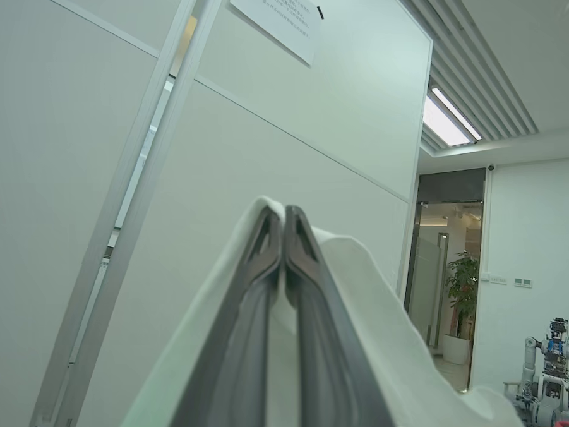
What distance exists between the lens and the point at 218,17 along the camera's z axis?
2.457 feet

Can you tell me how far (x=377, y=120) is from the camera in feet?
3.757

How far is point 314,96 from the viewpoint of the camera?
953 millimetres

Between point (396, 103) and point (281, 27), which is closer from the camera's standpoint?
point (281, 27)

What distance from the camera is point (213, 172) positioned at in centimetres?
74.8

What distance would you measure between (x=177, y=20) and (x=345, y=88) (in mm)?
575

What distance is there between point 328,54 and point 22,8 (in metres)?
0.801

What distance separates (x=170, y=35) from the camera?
0.683m

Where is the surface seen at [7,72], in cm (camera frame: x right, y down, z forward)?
(-49.3, -25.1, 49.8)

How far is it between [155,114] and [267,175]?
12.80 inches

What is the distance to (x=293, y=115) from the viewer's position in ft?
2.953

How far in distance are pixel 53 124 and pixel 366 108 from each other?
94.2 cm

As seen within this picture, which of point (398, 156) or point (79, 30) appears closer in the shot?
point (79, 30)

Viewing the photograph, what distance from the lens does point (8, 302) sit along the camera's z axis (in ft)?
1.643

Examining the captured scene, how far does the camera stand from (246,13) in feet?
2.607

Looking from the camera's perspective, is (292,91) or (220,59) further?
(292,91)

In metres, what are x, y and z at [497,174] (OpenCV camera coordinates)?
(2.335, -0.435, 3.419)
